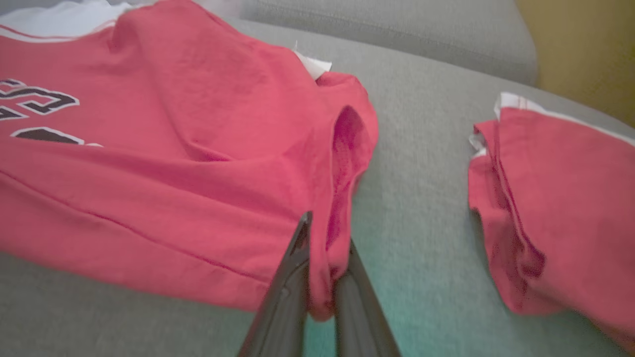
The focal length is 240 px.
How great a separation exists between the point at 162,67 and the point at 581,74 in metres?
0.566

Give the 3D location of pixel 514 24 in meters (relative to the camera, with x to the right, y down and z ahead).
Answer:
(0.357, -0.315, 0.422)

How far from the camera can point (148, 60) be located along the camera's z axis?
0.159 metres

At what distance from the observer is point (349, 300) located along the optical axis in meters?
0.064

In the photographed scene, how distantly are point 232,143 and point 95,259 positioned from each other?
89 mm

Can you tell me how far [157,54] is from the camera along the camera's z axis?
0.158 metres

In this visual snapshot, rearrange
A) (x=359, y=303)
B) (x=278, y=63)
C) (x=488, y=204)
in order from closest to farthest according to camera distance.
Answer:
(x=359, y=303) < (x=488, y=204) < (x=278, y=63)

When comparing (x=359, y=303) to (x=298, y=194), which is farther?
(x=298, y=194)

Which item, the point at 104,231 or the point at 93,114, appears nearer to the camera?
the point at 104,231

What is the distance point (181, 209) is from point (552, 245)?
18.0cm

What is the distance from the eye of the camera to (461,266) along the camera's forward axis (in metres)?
0.137

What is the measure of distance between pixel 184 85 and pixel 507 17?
579 millimetres

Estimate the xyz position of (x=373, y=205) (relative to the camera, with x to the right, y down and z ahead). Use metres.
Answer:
(0.034, 0.005, 0.150)

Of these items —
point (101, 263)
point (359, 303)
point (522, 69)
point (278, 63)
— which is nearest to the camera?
point (359, 303)

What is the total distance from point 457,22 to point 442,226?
1.356ft

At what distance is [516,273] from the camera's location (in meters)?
0.124

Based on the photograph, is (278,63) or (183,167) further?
(278,63)

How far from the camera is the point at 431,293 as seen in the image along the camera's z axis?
0.128 metres

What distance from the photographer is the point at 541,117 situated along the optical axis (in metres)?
0.163

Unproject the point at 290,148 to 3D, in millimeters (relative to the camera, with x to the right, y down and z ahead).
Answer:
(-15, -27, 136)

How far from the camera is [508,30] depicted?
0.402 meters

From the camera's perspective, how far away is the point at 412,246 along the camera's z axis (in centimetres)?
14.0

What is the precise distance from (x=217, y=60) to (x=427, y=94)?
0.590 ft
